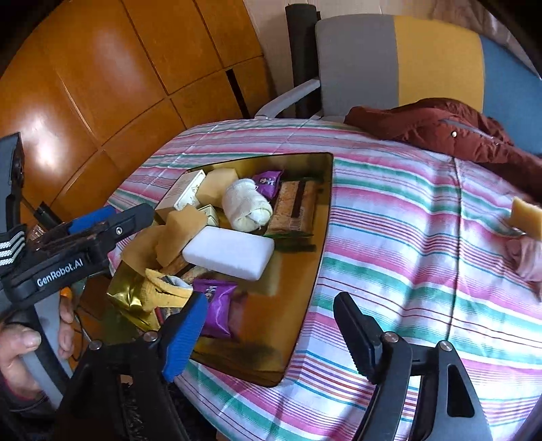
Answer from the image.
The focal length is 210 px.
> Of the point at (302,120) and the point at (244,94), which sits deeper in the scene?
The point at (244,94) is the more distant one.
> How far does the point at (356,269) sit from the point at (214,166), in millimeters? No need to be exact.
Around 285 millimeters.
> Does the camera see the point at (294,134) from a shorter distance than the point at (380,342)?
No.
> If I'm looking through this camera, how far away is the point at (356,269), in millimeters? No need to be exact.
Close to 207 millimeters.
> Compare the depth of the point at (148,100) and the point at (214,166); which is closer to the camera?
The point at (214,166) is closest.
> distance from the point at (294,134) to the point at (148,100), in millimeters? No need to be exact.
About 741 millimeters, straight-line.
